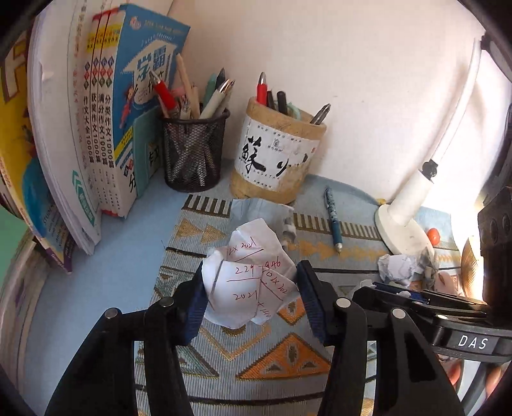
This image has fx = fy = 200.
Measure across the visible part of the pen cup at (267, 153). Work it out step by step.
Actual span: about 8.4 cm
Edges: (238, 145), (309, 165)
Span in pixels = sqrt((309 - 238)^2 + (165 - 145)^2) = 74 px
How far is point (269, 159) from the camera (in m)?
0.201
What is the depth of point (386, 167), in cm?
30.4
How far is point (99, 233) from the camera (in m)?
0.158
